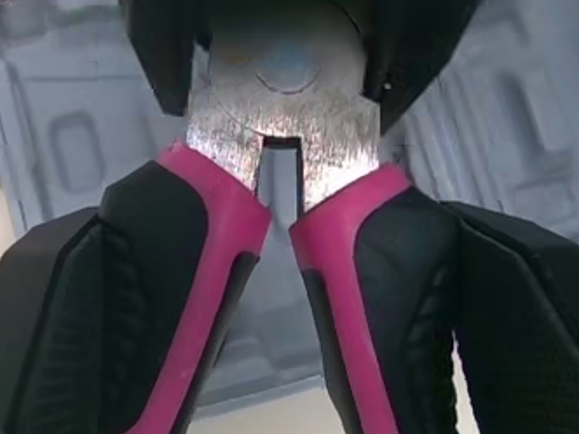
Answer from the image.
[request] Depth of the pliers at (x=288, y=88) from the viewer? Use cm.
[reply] 9.1 cm
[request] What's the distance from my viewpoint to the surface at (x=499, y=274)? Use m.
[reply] 0.082 m
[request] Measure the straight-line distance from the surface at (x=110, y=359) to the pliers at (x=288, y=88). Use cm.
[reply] 4.1 cm
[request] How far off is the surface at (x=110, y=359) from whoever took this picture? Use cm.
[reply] 8.2 cm
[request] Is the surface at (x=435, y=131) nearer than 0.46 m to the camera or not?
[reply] Yep
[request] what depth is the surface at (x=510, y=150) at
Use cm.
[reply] 20.8 cm
